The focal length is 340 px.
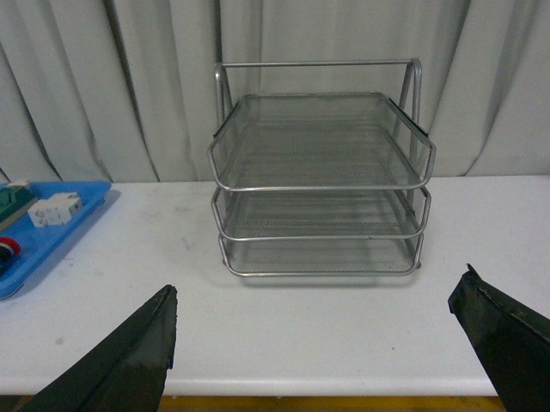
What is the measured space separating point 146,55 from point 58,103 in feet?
0.651

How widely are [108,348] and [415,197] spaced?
0.414 meters

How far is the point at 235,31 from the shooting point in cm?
55.4

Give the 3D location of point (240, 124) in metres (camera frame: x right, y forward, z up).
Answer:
(-0.059, 0.579, 0.146)

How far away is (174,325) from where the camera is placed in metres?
0.098

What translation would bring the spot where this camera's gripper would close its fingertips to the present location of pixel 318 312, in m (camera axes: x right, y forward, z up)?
(0.046, 0.326, -0.106)

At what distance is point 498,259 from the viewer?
502 millimetres

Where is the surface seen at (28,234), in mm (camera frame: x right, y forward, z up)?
(-421, 579, -42)

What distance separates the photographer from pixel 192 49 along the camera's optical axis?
1.856 ft

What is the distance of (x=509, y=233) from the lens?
0.555m

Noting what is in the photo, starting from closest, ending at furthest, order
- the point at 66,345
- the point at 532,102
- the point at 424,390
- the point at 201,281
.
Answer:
the point at 424,390 < the point at 66,345 < the point at 201,281 < the point at 532,102

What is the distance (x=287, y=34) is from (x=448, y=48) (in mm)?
273

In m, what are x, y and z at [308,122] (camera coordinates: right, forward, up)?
(0.064, 0.653, 0.168)

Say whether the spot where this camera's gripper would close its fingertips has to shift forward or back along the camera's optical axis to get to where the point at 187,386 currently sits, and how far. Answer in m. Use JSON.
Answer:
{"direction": "forward", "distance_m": 0.249}

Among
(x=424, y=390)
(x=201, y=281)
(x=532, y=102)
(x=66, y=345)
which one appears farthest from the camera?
(x=532, y=102)

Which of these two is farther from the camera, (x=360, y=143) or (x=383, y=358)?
(x=360, y=143)

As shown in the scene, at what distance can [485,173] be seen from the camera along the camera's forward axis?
2.280 ft

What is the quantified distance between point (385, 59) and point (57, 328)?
1.933ft

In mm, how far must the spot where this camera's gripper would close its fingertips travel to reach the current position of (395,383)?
308

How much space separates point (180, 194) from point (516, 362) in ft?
2.156

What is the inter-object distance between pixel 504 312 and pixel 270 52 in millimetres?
584

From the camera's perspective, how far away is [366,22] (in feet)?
1.819

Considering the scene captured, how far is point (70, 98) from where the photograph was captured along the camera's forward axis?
615 mm

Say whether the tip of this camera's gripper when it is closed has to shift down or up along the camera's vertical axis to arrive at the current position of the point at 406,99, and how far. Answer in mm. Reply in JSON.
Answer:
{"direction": "up", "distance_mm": 189}

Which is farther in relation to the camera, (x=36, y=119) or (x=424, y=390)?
(x=36, y=119)

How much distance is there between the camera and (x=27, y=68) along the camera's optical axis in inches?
23.46

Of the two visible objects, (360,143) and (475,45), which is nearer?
(475,45)
